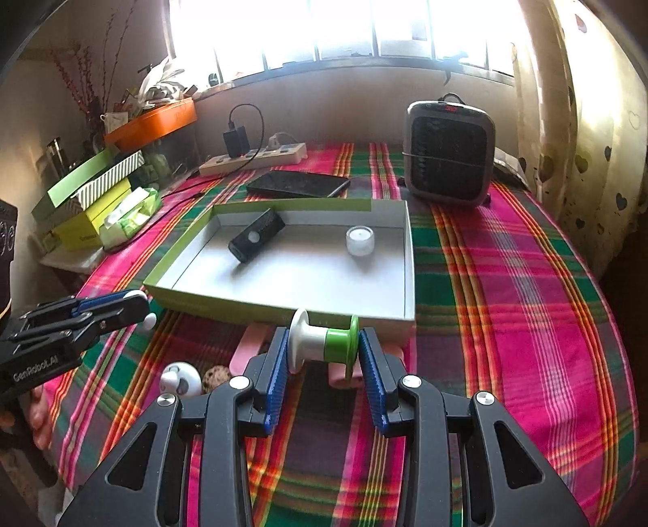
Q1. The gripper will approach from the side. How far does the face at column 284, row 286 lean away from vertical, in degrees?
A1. 89 degrees

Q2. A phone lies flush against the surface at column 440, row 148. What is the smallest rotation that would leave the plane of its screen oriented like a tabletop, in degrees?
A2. 83 degrees

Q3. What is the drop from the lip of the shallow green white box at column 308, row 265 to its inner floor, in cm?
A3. 3.5 centimetres

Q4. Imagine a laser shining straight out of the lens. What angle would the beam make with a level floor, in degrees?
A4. 42 degrees

